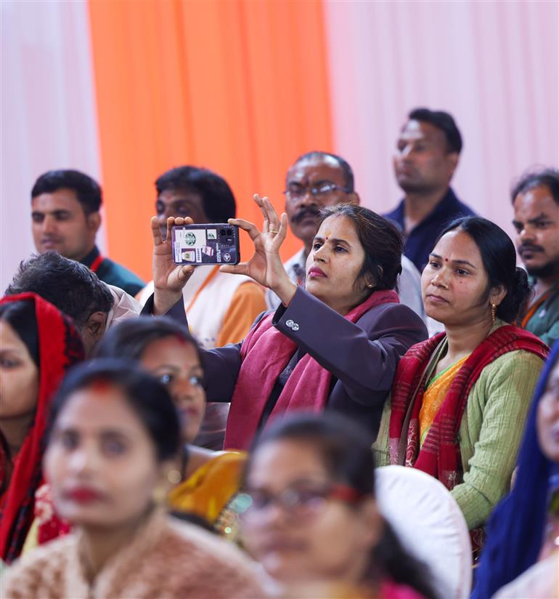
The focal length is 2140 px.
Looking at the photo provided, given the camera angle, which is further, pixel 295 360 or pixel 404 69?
pixel 404 69

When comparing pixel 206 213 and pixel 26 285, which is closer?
pixel 26 285

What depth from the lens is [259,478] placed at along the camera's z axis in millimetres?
2975

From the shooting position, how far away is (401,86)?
11219mm

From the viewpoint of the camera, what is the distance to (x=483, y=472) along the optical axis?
525cm

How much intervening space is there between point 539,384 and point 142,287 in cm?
495

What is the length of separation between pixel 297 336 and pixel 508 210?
5873 millimetres

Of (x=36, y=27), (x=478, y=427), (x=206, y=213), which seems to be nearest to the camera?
(x=478, y=427)

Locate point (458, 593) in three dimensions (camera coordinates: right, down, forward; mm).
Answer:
(313, 514, 3756)

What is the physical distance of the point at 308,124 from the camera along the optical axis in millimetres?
11211

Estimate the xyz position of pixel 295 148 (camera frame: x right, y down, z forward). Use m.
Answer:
(0.08, -0.78, 11.12)

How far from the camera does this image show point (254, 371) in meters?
6.26

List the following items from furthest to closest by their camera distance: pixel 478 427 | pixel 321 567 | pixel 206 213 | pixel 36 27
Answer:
1. pixel 36 27
2. pixel 206 213
3. pixel 478 427
4. pixel 321 567

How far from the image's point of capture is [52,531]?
13.2ft

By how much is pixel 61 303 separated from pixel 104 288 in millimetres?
343

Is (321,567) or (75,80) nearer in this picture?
(321,567)

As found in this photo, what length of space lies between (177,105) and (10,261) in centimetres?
119

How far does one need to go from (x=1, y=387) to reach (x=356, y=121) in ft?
23.0

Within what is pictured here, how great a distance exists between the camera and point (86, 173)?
10.2 m

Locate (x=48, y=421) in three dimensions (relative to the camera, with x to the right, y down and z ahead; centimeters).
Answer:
(-43, 23, 399)

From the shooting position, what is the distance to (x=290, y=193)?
28.0 feet

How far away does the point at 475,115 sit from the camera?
11.2 metres

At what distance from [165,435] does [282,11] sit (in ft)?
26.0
